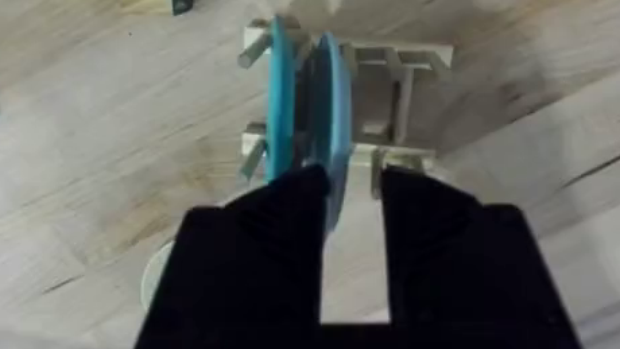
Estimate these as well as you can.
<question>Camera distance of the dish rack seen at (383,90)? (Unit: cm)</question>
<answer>31.5 centimeters</answer>
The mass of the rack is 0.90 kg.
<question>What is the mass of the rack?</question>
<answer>0.90 kg</answer>
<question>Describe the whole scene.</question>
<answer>A pale rack with pegs sits on a light wood-grain surface, with blue plates standing upright in it. Two dark gripper fingers reach in from the bottom of the picture, and part of a pale round object shows beside the left one. A small dark object is cut off at the top edge.</answer>
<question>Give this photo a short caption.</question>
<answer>Gripper reaching toward plates in a rack</answer>
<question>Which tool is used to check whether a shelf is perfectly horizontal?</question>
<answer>A spirit level</answer>
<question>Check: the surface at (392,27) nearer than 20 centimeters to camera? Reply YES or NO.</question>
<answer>NO</answer>
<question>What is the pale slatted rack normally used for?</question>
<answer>Holding plates upright</answer>
